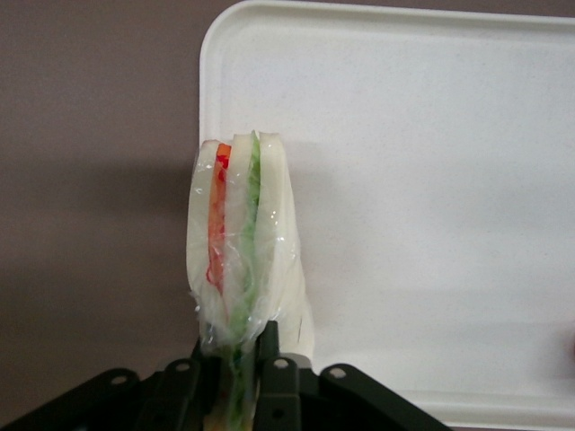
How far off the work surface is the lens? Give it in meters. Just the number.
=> 0.226
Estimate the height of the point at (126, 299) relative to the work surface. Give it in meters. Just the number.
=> 0.000
